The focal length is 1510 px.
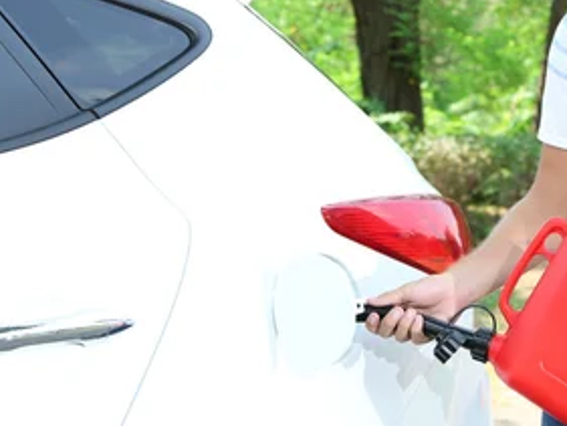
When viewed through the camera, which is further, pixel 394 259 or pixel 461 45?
pixel 461 45

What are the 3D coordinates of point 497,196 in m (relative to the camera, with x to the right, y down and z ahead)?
(1.88, -0.14, 13.22)

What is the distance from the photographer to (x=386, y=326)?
7.16ft

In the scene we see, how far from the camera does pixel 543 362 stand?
214cm

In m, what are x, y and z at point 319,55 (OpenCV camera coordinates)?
(0.57, -2.46, 23.53)

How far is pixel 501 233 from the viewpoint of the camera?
2.43 meters

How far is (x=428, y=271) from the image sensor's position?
2363mm

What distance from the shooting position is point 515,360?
2.16m

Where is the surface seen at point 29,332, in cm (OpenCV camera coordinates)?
(-31, 15, 190)

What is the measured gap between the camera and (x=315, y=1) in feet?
79.3

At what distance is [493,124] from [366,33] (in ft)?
29.3

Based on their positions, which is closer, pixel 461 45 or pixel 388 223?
pixel 388 223

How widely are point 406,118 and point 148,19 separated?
12.1 m

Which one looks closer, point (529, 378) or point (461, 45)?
point (529, 378)

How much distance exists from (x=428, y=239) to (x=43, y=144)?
0.67 m

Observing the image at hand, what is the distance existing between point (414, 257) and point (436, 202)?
134 mm

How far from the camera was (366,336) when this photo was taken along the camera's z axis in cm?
225

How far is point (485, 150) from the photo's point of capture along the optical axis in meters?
13.2

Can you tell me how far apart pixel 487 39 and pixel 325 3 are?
461 cm

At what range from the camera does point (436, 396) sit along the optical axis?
2.40 meters

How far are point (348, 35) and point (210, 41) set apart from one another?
23596mm
